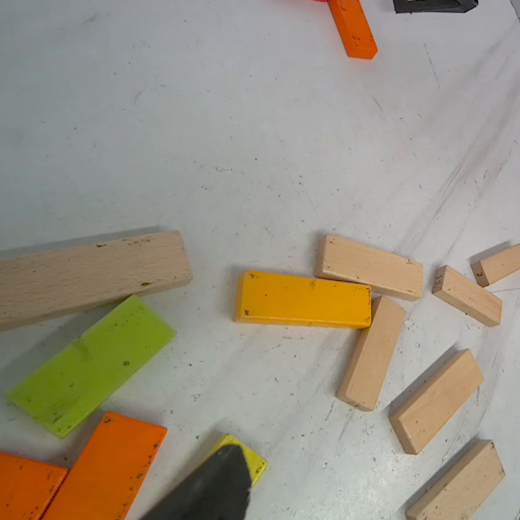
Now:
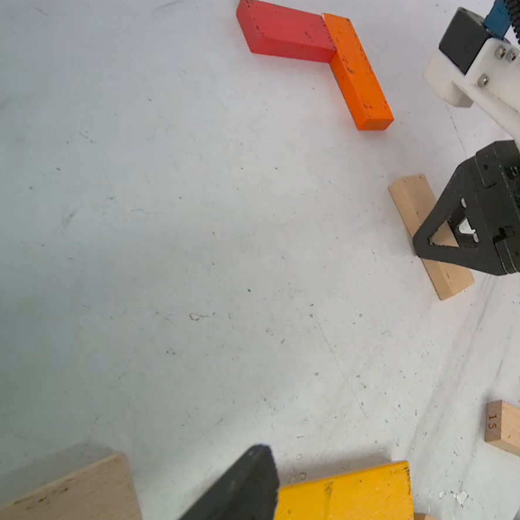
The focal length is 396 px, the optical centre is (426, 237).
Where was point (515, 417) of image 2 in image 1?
[456, 279]
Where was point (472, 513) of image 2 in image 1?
[416, 334]
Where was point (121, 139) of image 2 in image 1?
[167, 47]
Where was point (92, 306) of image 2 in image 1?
[155, 151]
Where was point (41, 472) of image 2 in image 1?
[132, 236]
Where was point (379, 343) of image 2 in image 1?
[351, 211]
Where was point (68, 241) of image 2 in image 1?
[138, 109]
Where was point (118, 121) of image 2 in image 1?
[165, 34]
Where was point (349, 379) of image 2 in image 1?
[326, 229]
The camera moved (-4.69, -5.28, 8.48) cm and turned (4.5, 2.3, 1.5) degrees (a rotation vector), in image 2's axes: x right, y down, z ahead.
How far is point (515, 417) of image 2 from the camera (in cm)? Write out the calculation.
Same point in image 1: (456, 279)
Lens distortion: small, but non-square pixels can throw off triangulation
Estimated depth ≈ 27.2 cm
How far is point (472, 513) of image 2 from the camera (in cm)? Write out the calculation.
Same point in image 1: (416, 334)
Lens distortion: small, but non-square pixels can throw off triangulation
Estimated depth ≈ 23.8 cm
